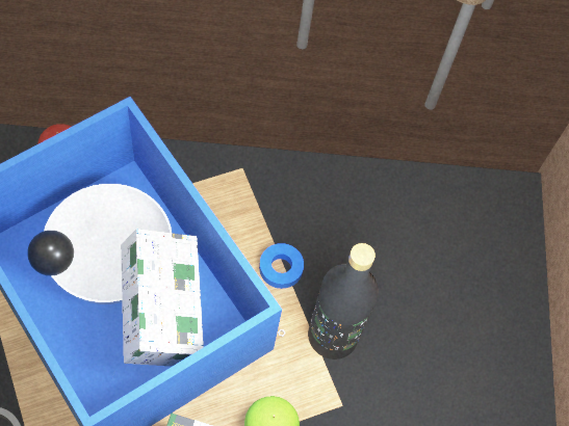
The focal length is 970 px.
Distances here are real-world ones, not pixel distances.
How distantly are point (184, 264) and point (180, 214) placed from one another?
0.463 ft

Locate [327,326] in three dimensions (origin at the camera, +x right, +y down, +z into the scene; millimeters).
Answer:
(59, 158, 1353)

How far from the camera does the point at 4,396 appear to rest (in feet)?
4.57

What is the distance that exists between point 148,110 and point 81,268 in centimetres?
108.9

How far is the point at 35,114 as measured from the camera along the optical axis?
247.8 cm

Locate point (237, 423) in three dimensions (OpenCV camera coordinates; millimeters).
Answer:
(-68, 304, 1403)

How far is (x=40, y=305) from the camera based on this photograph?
4.771 ft

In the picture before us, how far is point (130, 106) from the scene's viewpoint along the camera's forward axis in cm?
142.8

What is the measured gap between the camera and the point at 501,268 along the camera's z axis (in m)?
1.55

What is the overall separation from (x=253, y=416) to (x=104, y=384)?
0.23 m

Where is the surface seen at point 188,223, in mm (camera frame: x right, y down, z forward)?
(-145, 17, 1470)

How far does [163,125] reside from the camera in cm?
249.3

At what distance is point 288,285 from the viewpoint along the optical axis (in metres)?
1.49

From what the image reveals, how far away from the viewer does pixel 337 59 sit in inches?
103.31

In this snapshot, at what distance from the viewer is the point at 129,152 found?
154.5 cm
